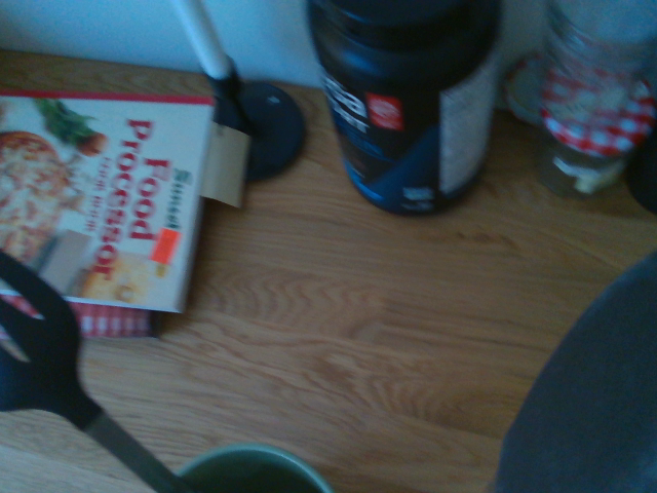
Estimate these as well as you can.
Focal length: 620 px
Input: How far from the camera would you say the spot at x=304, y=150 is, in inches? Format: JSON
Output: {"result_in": 23.0}
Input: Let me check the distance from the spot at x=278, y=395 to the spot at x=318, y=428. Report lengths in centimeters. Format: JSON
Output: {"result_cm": 4.2}
